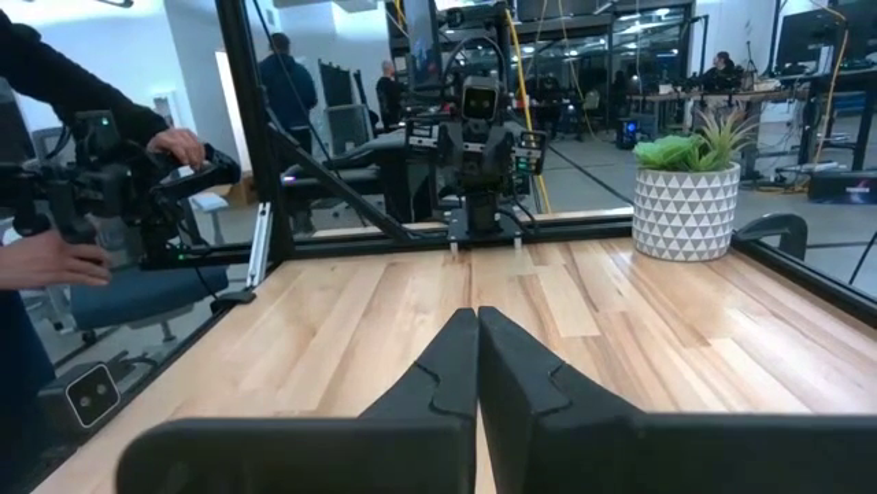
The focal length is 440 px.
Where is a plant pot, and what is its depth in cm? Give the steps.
Location: (683, 201)
Edges: (686, 173), (686, 260)
Apparent span = 260 - 173 = 87 px
Actual span: about 12.0 cm
Depth = focal length * actual span / apparent span = 440 * 12.0 / 87 = 60.7 cm
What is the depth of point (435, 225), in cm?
87.8
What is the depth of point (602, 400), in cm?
6.2
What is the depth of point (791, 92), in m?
4.18
